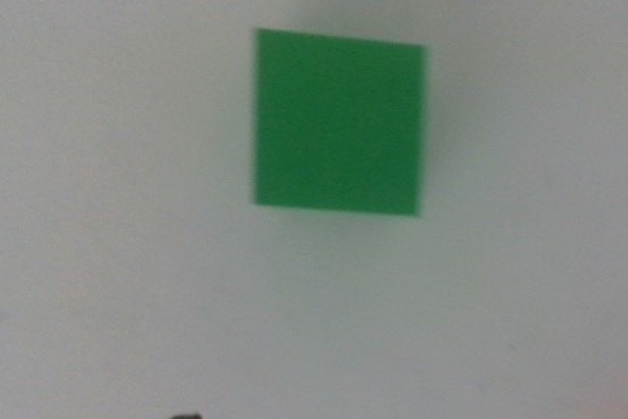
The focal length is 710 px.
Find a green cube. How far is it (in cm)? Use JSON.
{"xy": [339, 88], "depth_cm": 20.7}
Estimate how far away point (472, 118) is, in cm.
26.0
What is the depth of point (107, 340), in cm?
25.5
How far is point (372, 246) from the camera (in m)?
0.261
